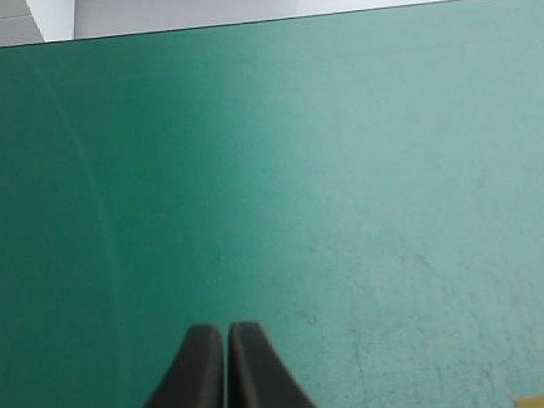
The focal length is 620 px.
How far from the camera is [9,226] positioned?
47.0 centimetres

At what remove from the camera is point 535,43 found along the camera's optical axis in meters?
0.55

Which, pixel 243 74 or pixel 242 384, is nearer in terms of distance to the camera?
pixel 242 384

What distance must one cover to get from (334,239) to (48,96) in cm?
28.6

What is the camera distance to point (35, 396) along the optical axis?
399mm

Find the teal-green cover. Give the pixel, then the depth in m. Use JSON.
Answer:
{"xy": [325, 187], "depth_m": 0.480}

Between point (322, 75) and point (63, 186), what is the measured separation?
0.24 meters

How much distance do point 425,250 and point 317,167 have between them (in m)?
0.10

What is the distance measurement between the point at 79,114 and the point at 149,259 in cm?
16.1

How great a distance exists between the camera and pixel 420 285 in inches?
17.09

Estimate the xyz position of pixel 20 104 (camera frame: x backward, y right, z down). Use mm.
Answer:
(-537, -223, -88)

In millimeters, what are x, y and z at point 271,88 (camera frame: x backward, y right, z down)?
(-537, -1, -100)

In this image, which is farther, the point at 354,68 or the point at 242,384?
the point at 354,68

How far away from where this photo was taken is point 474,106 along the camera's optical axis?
0.52 meters

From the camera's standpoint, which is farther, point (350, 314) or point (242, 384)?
point (350, 314)

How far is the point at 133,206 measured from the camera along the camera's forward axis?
47.6 centimetres

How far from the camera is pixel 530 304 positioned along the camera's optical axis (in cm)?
42.5

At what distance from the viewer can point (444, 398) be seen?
393mm
